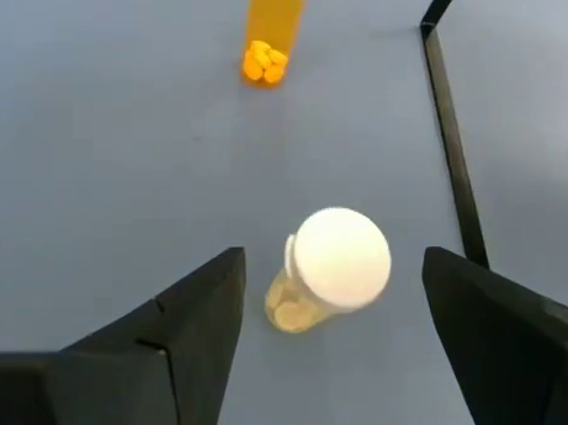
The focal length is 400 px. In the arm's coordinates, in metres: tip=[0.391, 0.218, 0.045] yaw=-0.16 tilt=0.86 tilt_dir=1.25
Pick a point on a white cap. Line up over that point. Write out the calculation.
White cap: pixel (328, 271)
Where the gripper would land: (346, 268)
Error right in the image ≈ -0.008 m
Error up in the image ≈ -0.003 m
Image right, in the arm's axes = (cos(yaw), sin(yaw)) = (cos(-0.16), sin(-0.16)) = (0.987, -0.159)
Image up, in the arm's axes = (-sin(yaw), cos(yaw)) = (0.159, 0.987)
Move = error right × image right + error up × image up = -0.008 × (0.987, -0.159) + (-0.003) × (0.159, 0.987) = (-0.008, -0.002) m
Target = tip + move = (0.391, 0.218) + (-0.008, -0.002) = (0.383, 0.216) m
Length of the move = √((-0.008)² + (-0.002)²) = 0.008 m
Lined up before the move (within 0.02 m)? 0.008 < 0.02, so yes
